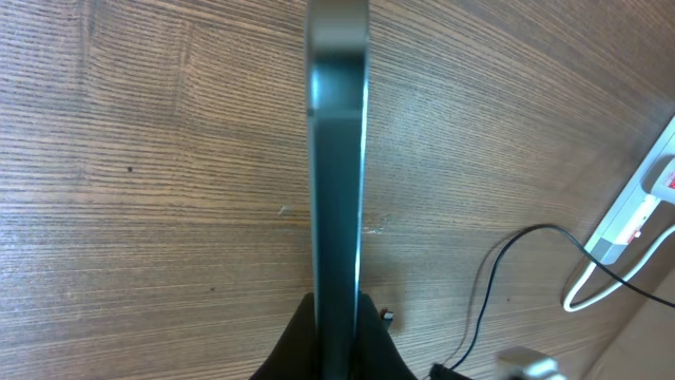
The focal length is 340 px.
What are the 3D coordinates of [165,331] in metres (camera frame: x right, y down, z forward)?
(-0.112, 0.091, 0.220)

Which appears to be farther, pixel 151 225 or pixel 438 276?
pixel 438 276

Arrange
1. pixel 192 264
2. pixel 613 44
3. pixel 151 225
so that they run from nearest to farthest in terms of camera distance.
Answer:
1. pixel 151 225
2. pixel 192 264
3. pixel 613 44

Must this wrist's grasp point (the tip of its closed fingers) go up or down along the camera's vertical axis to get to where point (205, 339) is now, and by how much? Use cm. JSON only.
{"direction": "down", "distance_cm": 7.0}

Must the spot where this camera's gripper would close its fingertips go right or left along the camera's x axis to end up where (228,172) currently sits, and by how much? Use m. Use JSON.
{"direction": "left", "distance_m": 0.060}

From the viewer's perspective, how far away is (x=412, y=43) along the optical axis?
7.94 inches

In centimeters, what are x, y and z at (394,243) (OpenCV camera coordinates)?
(4.6, 4.2, 27.6)

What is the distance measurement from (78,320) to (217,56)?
16.6 centimetres

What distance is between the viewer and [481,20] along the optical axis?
8.46 inches

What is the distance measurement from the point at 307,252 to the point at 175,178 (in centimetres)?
10.2

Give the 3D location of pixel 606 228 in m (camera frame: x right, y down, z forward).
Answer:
(0.335, 0.047, 0.422)

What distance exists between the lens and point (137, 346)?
21.6 cm

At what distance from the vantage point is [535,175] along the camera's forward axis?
31.9cm

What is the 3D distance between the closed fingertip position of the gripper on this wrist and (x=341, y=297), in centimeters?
3.4

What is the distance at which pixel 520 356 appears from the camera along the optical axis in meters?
0.239

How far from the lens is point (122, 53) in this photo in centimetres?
14.5

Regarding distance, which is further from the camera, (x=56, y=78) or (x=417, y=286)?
(x=417, y=286)

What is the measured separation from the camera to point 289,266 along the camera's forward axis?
240 mm

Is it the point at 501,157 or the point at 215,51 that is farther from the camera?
the point at 501,157

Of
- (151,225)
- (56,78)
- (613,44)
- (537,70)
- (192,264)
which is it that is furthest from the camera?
(613,44)

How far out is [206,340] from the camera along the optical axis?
0.782 feet

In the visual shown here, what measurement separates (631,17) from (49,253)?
432mm

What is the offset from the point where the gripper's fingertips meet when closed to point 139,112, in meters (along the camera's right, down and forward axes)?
(-0.091, -0.070, 0.062)

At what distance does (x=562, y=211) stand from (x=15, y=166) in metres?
0.449

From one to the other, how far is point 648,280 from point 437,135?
26.66 inches

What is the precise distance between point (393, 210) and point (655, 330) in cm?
78.7

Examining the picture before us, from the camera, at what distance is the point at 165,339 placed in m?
0.222
